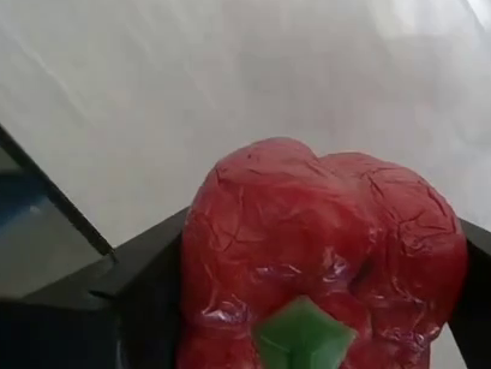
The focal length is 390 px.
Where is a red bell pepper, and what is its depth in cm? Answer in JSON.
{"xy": [315, 250], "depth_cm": 7.2}
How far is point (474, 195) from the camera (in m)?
0.208
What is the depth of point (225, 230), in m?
0.076
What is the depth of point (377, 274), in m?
0.076
